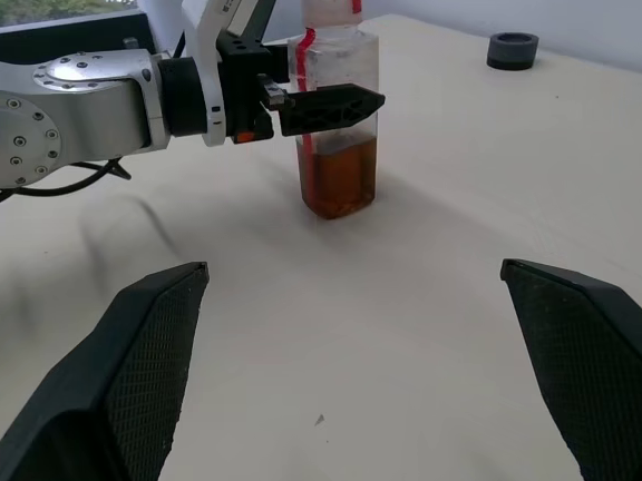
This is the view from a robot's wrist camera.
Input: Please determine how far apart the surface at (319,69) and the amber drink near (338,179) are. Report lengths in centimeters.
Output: Looks like 8.4 cm.
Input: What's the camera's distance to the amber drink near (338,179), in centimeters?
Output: 33.6 cm.
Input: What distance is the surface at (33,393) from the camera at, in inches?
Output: It's 2.3 in away.
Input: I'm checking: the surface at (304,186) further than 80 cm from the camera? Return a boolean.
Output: false
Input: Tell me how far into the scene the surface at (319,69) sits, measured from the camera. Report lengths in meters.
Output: Its depth is about 0.285 m.
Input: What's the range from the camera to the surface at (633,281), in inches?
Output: 11.4 in from the camera.
